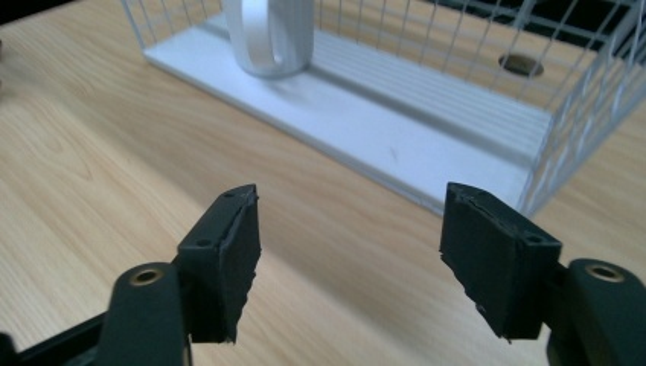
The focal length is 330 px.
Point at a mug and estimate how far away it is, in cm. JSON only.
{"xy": [268, 35], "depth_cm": 24.7}
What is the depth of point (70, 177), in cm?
26.6
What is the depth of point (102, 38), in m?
0.402
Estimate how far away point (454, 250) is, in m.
0.093
